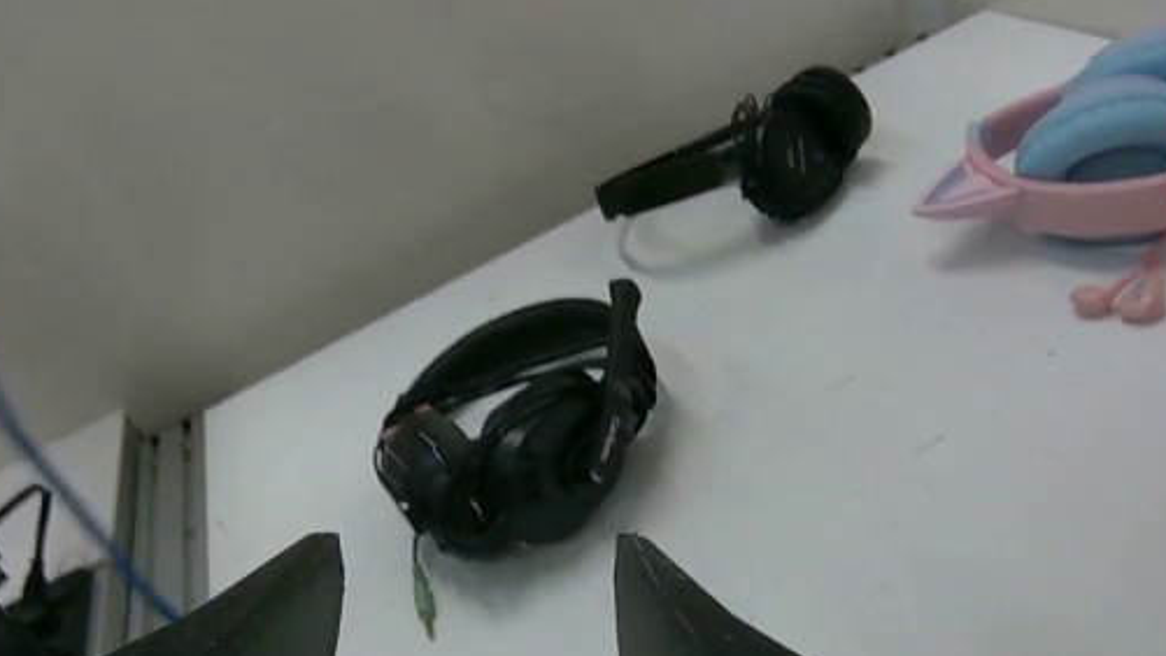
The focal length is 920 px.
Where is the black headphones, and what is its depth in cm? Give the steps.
Position in the image: (522, 482)
Opposite edges: (378, 472), (655, 390)
Size in the image = sqrt((655 - 378)^2 + (472 - 390)^2) = 289 px
True size: about 14.9 cm
Depth = focal length * true size / size in the image = 920 * 14.9 / 289 = 47.4 cm
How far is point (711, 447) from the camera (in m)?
0.479
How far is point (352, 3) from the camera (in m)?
0.653
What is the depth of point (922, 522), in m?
0.395
